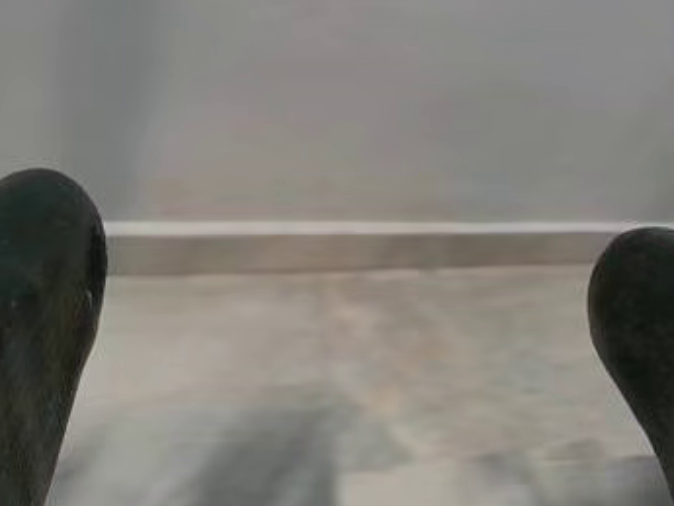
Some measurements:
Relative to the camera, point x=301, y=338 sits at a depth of 101.3 centimeters.
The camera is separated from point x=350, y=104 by 87.6 centimeters.
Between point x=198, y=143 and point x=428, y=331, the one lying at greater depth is point x=428, y=331.
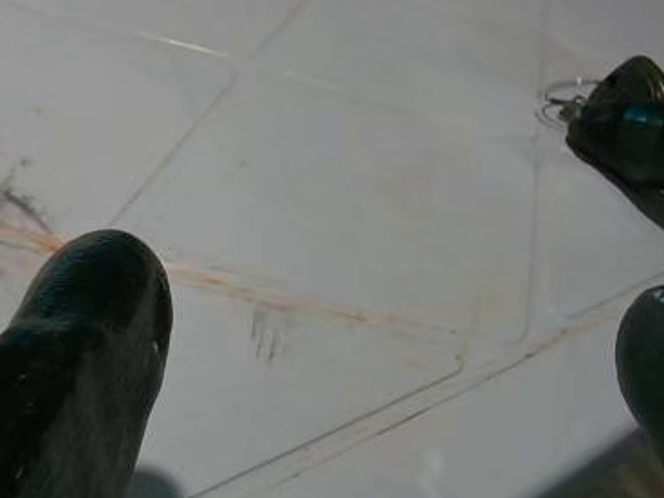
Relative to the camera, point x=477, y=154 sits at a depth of 25.4 centimeters.
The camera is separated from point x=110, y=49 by 24.8 centimeters.
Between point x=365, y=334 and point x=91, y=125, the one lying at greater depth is point x=91, y=125.
